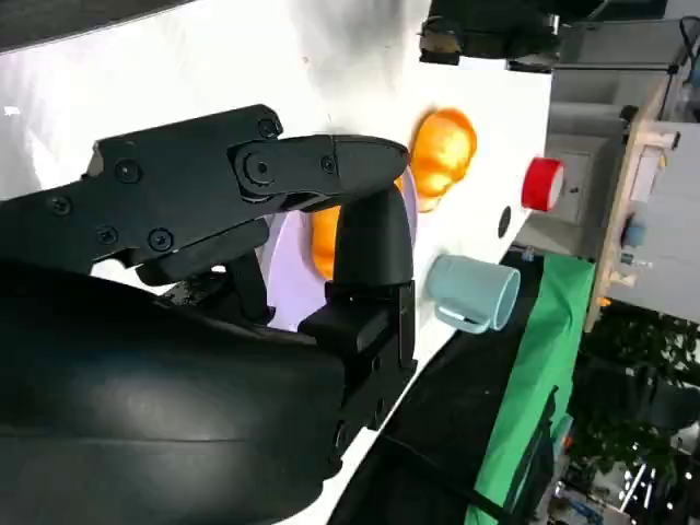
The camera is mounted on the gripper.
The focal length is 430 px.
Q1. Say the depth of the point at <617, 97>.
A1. It's about 81.7 inches away.

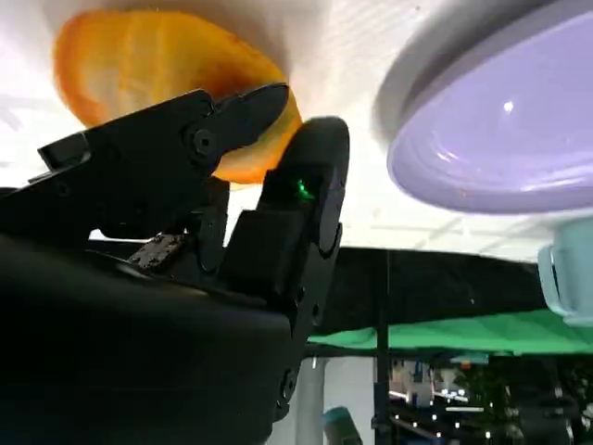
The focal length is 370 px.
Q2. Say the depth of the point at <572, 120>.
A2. It's about 7.6 inches away.

